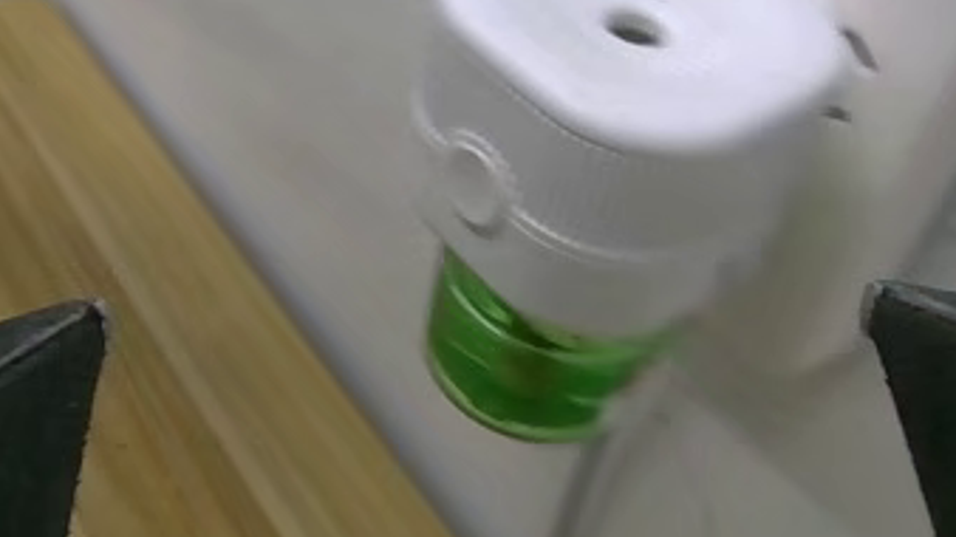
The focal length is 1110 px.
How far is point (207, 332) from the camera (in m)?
0.450
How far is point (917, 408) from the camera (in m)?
0.094
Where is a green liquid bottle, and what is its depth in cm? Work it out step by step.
Location: (530, 349)
Edge pixels: (427, 321), (610, 398)
Apparent size = √((610 - 427)² + (398 - 321)²) = 199 px
True size ≈ 3.3 cm
Distance from the camera = focal length · true size / apparent size = 1110 · 3.3 / 199 = 18.4 cm
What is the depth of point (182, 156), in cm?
51.5
